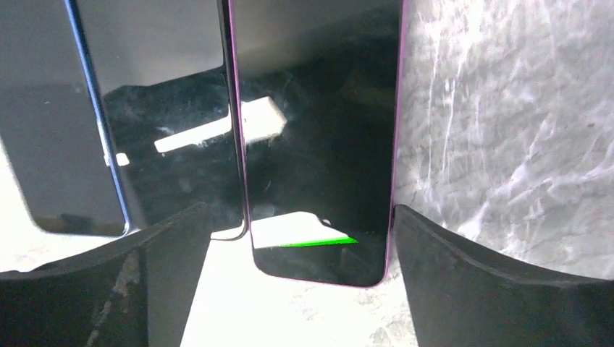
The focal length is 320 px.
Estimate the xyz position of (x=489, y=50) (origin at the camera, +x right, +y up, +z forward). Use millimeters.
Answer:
(70, 48, 124)

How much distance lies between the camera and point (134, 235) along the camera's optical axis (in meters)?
0.102

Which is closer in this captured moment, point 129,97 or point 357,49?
point 357,49

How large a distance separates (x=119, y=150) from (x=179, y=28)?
73 millimetres

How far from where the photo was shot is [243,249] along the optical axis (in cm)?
17.5

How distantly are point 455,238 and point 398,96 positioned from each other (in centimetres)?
6.5

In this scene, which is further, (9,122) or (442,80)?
(9,122)

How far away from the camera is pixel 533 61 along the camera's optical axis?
0.122 meters

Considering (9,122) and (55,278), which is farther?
(9,122)

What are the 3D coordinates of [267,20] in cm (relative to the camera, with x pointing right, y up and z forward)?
(-1.9, 6.3, 13.1)

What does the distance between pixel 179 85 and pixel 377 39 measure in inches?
3.63

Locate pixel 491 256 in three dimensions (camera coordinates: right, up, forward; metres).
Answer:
(0.049, -0.023, 0.084)

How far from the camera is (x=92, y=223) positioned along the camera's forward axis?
18.3cm

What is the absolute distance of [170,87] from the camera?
14.9cm

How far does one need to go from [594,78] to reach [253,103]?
5.43 inches

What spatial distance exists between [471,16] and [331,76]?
5.9cm

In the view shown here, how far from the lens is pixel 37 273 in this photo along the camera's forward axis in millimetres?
65

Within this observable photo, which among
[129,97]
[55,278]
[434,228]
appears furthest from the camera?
[129,97]

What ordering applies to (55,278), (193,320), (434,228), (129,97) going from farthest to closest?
(193,320) > (129,97) > (434,228) > (55,278)

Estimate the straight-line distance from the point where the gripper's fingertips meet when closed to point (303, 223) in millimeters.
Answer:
12

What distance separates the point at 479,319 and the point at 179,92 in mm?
146

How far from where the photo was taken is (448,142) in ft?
0.452

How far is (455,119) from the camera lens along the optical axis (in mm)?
134

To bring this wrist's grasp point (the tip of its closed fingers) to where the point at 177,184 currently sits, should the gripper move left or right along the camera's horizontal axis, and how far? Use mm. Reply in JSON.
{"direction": "left", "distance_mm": 66}

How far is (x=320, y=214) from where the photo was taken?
0.154 m

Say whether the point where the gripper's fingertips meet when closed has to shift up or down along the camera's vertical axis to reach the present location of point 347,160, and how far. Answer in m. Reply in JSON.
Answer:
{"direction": "up", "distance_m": 0.024}

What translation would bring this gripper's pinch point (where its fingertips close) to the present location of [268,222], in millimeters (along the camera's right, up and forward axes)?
(-17, -8, 15)
